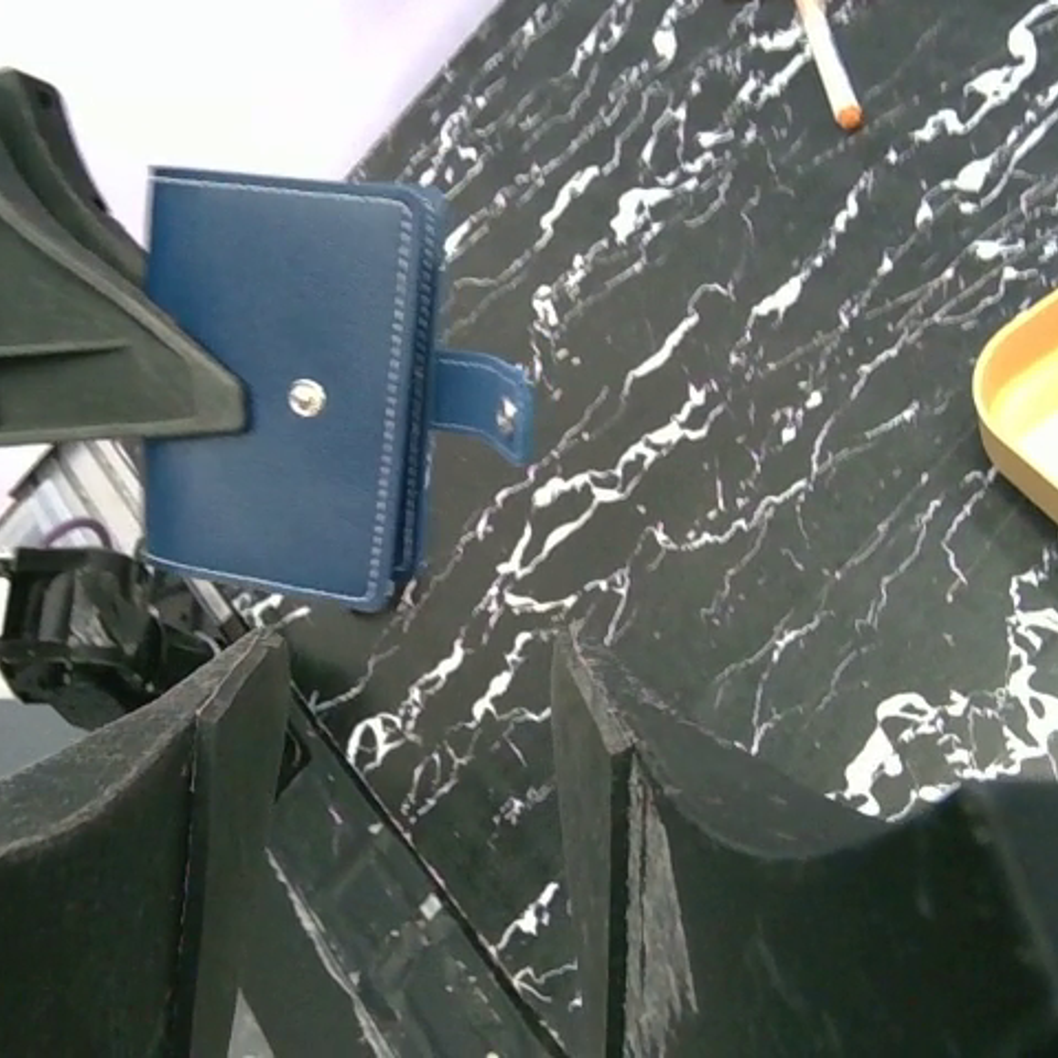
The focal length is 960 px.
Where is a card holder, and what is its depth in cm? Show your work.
Position in the image: (296, 263)
Endpoints: (336, 600), (341, 183)
Size in the image = sqrt((341 - 336)**2 + (600 - 183)**2) = 417 px
Actual size ~ 10.1 cm
Distance from the camera = focal length * actual size / size in the image = 960 * 10.1 / 417 = 23.3 cm
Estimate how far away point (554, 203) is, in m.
0.625
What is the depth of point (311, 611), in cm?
58.7
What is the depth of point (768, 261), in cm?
52.5
